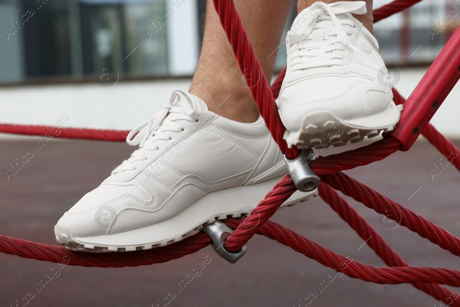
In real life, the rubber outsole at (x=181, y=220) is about 27.8 centimetres long.
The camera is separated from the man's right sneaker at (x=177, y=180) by 89.3 centimetres.
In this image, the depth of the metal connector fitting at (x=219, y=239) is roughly 87.5 centimetres.
